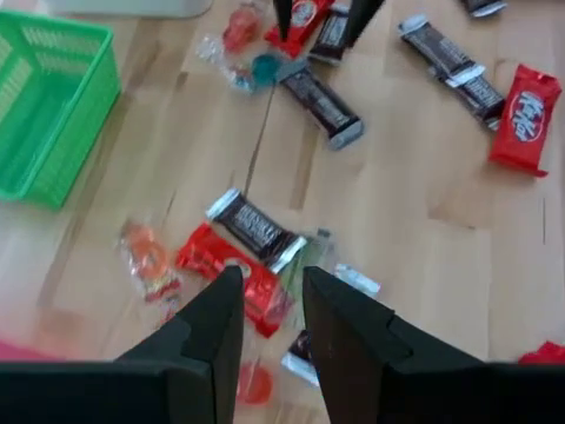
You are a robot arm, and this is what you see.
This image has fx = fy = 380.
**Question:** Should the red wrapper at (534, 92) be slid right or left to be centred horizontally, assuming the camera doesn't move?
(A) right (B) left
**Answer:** (B) left

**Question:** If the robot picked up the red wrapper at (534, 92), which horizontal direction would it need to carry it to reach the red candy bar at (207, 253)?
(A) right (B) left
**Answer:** (B) left

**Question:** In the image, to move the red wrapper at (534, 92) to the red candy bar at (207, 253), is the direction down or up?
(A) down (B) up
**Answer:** (A) down

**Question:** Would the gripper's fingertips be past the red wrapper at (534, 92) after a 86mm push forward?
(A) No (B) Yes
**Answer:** (A) No

